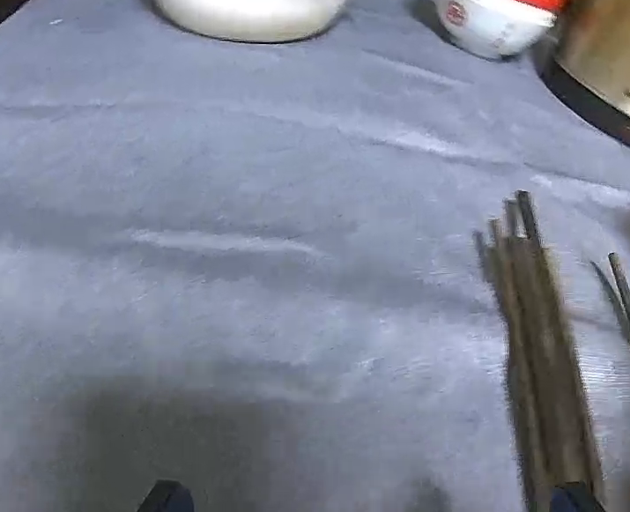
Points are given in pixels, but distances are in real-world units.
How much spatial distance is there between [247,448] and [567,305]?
167mm

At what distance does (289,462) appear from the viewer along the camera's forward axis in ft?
0.522

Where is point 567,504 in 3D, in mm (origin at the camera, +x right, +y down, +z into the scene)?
(51, 49, 93)

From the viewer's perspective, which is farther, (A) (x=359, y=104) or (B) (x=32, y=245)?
(A) (x=359, y=104)

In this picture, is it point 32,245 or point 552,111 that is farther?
point 552,111

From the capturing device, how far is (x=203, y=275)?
206mm

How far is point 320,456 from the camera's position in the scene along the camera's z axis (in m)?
0.163

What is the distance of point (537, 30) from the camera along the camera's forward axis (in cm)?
43.1

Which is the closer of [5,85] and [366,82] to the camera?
[5,85]

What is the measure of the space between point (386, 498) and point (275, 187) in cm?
15.3

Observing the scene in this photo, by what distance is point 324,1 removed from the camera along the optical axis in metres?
0.369

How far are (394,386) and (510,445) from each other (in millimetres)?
48

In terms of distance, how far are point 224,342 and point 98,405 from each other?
0.050m

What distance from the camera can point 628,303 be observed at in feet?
0.816

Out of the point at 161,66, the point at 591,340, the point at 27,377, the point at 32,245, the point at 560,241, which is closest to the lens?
the point at 27,377

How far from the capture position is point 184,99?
303 millimetres

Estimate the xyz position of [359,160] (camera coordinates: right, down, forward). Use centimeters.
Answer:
(2.3, -5.1, 28.7)

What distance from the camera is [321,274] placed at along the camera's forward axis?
0.718 ft

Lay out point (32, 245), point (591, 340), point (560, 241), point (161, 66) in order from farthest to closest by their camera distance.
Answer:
point (161, 66) → point (560, 241) → point (591, 340) → point (32, 245)

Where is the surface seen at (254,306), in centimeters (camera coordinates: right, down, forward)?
(-2.3, 1.8, 20.0)

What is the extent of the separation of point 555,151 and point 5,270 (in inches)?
13.69

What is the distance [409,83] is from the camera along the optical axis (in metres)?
0.378

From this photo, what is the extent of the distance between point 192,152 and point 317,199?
0.068m
